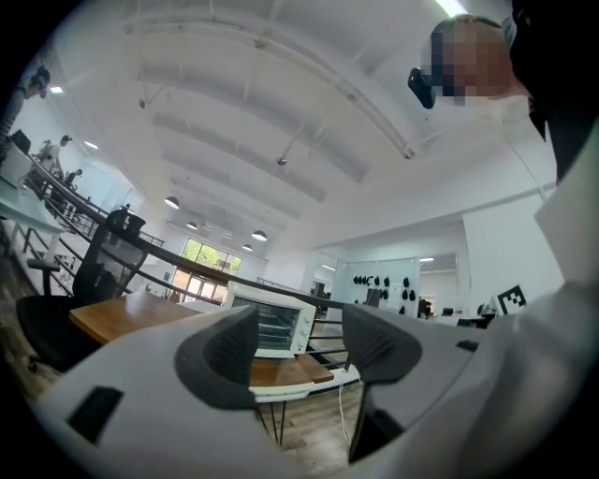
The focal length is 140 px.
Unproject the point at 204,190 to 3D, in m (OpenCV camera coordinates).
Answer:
(-3.672, -1.844, 4.658)

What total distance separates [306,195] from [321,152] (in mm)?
1509

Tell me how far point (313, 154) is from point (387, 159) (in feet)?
5.054

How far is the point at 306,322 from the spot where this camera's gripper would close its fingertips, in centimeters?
61.9

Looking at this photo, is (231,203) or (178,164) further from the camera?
(231,203)

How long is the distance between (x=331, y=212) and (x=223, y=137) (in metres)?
3.361

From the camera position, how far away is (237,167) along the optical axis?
3.717 metres

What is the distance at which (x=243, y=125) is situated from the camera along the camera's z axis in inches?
96.17

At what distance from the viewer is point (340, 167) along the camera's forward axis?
2.721 meters

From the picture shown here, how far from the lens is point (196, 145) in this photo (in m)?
3.007

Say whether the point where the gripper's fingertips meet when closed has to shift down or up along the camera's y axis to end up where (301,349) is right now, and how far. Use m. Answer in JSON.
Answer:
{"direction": "down", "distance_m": 0.489}

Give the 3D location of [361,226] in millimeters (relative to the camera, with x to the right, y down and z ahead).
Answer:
(1128, -213, 2481)

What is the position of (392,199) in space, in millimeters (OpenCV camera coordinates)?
(1525, -642, 2059)

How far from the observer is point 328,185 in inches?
142.81

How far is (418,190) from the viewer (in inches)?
65.70

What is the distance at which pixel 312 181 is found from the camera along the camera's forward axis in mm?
3650

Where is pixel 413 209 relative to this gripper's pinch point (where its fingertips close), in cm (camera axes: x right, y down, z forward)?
(159.7, -47.2, 157.2)

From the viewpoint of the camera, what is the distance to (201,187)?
4593 millimetres

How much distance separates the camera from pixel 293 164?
127.21 inches

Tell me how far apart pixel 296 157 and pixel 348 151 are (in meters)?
1.192

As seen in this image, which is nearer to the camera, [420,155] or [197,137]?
[420,155]

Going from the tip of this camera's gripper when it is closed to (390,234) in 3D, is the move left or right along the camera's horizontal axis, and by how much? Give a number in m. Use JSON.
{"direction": "right", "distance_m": 1.491}

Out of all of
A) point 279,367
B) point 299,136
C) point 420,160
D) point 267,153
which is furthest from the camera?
point 267,153

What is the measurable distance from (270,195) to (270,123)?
8.862 feet

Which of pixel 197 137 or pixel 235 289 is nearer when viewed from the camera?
pixel 235 289

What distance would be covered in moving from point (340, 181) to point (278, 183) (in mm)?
1801

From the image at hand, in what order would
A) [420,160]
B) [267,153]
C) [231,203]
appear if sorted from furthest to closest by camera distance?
[231,203] → [267,153] → [420,160]
